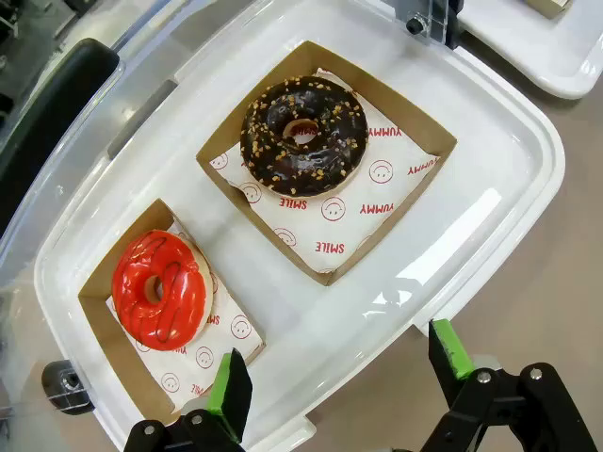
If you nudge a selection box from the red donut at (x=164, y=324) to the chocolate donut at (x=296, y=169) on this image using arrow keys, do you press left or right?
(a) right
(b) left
(a)
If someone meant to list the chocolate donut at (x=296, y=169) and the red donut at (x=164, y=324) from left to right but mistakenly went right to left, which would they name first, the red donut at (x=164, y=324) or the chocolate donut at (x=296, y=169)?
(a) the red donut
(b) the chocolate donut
(b)
